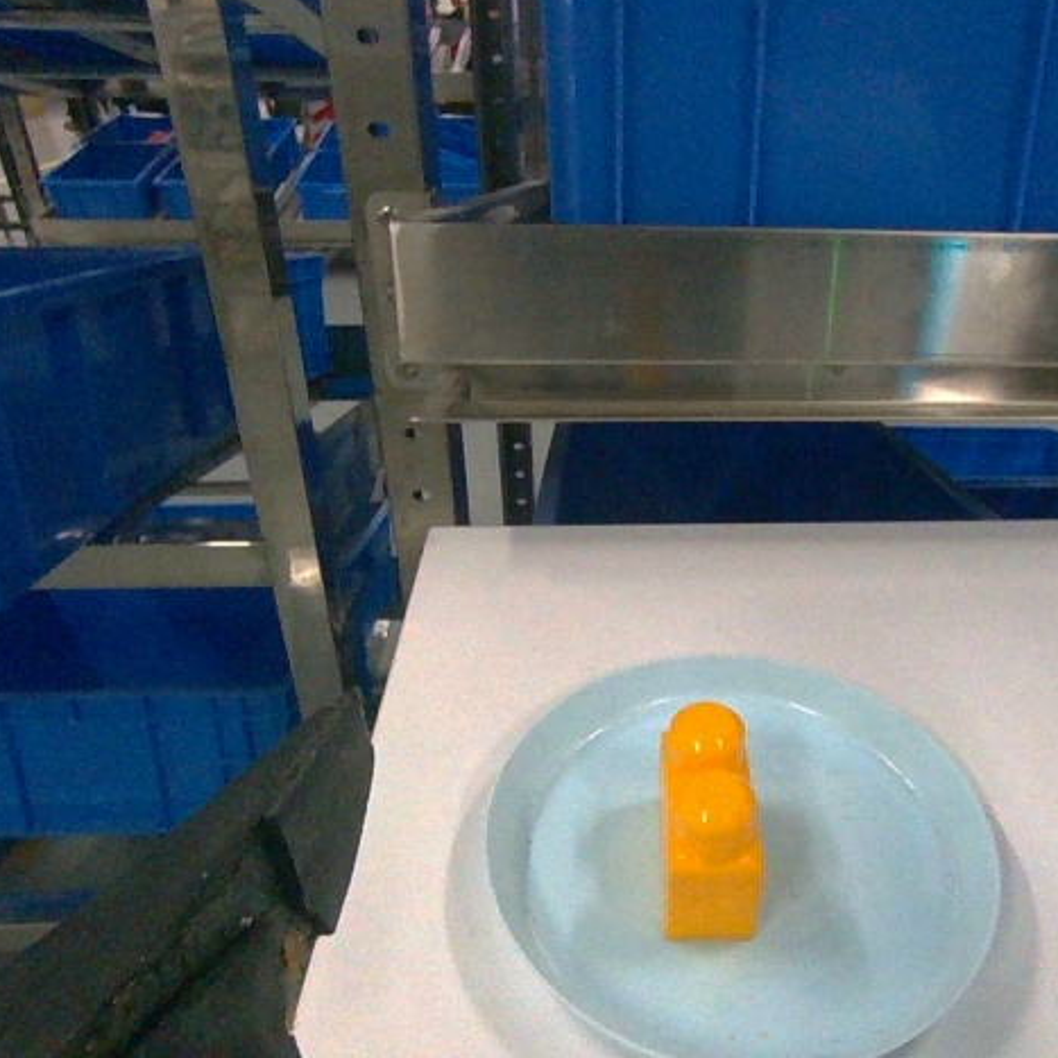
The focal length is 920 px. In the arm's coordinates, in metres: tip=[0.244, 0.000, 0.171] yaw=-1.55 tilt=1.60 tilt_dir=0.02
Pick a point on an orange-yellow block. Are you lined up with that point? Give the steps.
Orange-yellow block: at (710, 803)
Spot straight below the gripper: below the image
Offset right in the image ~ 0.011 m
Offset up in the image ~ 0.134 m
Image right, in the arm's axes = (cos(yaw), sin(yaw)) = (cos(-1.55), sin(-1.55)) = (0.021, -1.000)
Image up, in the arm's axes = (-sin(yaw), cos(yaw)) = (1.000, 0.021)
Move = offset right * image right + offset up * image up = 0.011 * (0.021, -1.000) + 0.134 * (1.000, 0.021) = (0.134, -0.008) m
Target = tip + move = (0.244, 0.000) + (0.134, -0.008) = (0.378, -0.008) m
Length of the move = sqrt(0.134**2 + (-0.008)**2) = 0.134 m
Lined up (within 0.02 m)? 0.134 >= 0.02, so no
